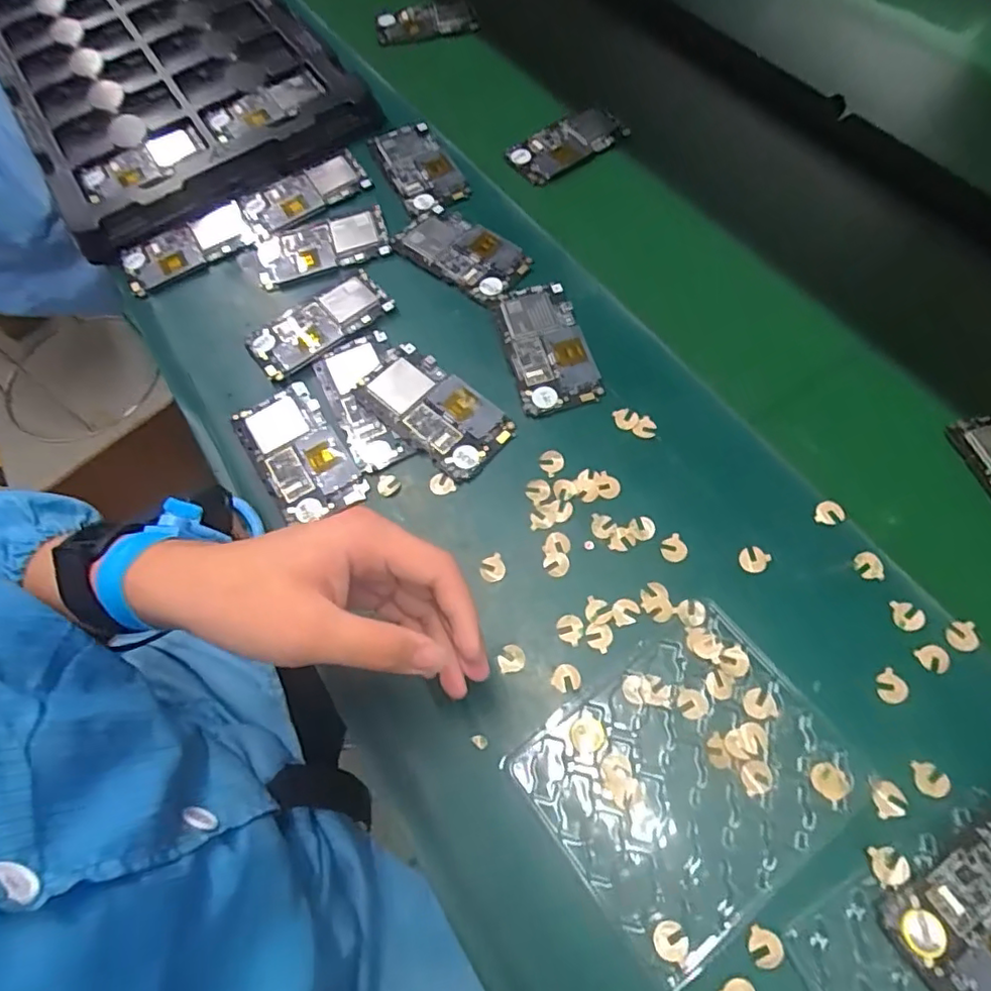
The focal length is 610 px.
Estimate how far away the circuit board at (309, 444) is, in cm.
48.5
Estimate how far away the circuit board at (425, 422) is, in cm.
48.7
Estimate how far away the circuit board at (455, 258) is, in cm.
56.3
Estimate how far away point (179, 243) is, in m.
0.591
